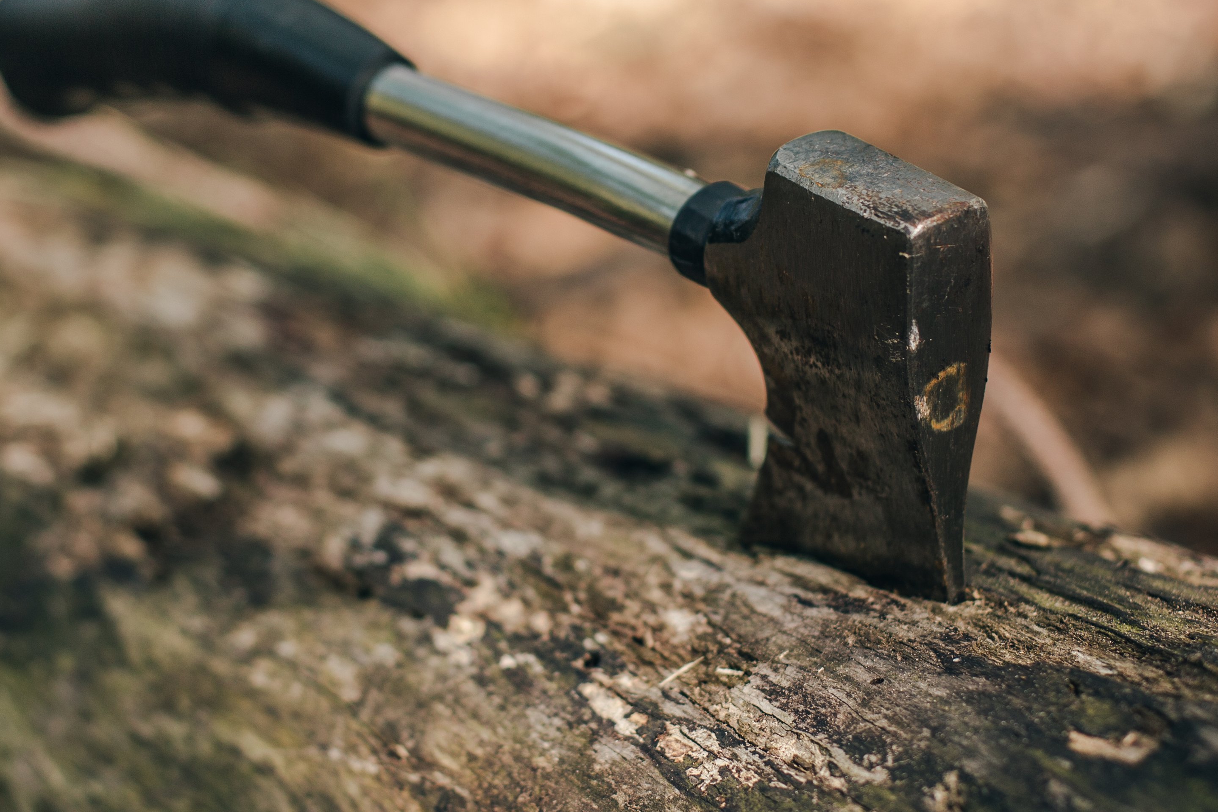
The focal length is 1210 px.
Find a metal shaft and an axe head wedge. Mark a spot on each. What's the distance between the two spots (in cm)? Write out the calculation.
Metal shaft: at (529, 154), depth ≈ 30.9 cm
Axe head wedge: at (864, 358), depth ≈ 26.5 cm
Gap across the image ≈ 8.9 cm
Depth gap = 30.9 - 26.5 = 4.4 cm
Distance = √(gap across the image² + depth gap²) = √(8.9² + 4.4²) = 9.9 cm
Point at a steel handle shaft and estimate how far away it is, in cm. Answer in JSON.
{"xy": [333, 93], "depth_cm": 34.8}
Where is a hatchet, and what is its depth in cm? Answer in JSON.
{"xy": [765, 252], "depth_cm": 27.2}
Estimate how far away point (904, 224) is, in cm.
24.7
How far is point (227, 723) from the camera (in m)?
0.307
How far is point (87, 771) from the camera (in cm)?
31.8
